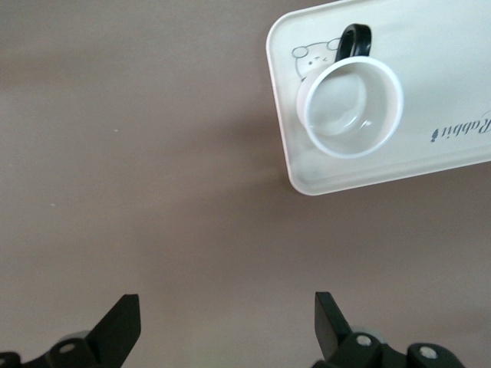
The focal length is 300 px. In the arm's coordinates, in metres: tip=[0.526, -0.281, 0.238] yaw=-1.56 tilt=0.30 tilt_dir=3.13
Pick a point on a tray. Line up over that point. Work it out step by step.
Tray: at (452, 161)
Spot straight below the gripper: (240, 163)
Error right in the image ≈ 0.280 m
Error up in the image ≈ -0.002 m
Image right, in the arm's axes = (cos(yaw), sin(yaw)) = (cos(-1.56), sin(-1.56)) = (0.011, -1.000)
Image up, in the arm's axes = (-sin(yaw), cos(yaw)) = (1.000, 0.011)
Move = error right × image right + error up × image up = 0.280 × (0.011, -1.000) + (-0.002) × (1.000, 0.011) = (0.001, -0.280) m
Goal = tip + move = (0.526, -0.281) + (0.001, -0.280) = (0.527, -0.561) m
Length of the move = √(0.001² + (-0.280)²) = 0.280 m
Lined up before the move (within 0.02 m)? 0.280 ≥ 0.02, so no
